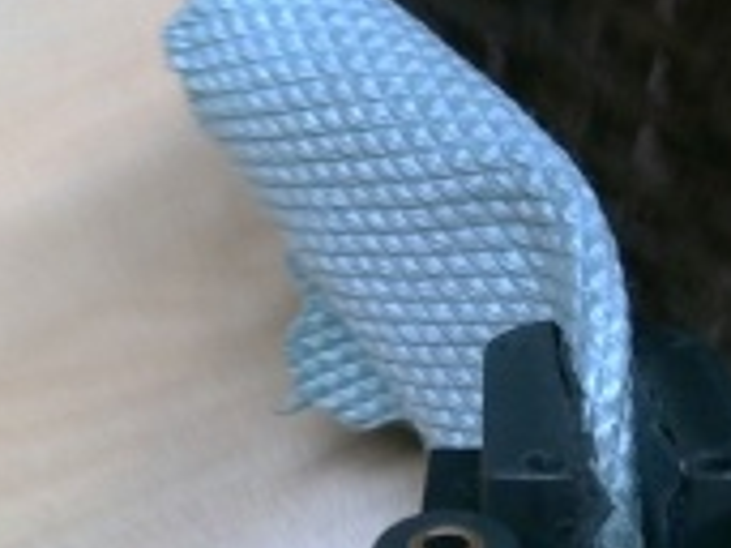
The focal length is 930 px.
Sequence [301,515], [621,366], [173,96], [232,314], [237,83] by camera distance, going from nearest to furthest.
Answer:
[621,366] → [237,83] → [301,515] → [232,314] → [173,96]

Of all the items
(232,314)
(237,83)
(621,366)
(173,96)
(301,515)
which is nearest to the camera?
(621,366)

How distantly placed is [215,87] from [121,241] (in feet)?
0.20

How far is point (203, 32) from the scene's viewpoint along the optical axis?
0.406ft

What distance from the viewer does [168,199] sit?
0.592 feet

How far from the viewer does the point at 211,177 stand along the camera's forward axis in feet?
0.60

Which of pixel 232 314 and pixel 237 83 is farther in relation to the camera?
pixel 232 314

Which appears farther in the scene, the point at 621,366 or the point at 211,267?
the point at 211,267

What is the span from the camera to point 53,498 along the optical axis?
0.491 feet

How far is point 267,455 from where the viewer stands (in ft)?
0.49

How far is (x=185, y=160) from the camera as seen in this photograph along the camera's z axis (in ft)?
0.61

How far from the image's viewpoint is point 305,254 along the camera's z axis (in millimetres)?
129

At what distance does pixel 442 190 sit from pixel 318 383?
0.05 metres

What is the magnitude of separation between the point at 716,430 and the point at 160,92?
14.5cm

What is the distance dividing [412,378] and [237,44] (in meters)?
0.05

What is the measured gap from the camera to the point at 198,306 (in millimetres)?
167

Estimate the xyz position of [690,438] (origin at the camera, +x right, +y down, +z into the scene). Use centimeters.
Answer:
(2.8, 1.4, 7.7)

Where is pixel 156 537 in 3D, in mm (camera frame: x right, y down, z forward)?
(-32, 41, 145)

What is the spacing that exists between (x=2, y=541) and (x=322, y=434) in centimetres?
5.1

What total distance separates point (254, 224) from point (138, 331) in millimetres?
29

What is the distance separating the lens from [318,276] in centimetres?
13.0

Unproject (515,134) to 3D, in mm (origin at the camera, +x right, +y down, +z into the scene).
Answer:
(16, -15, 98)
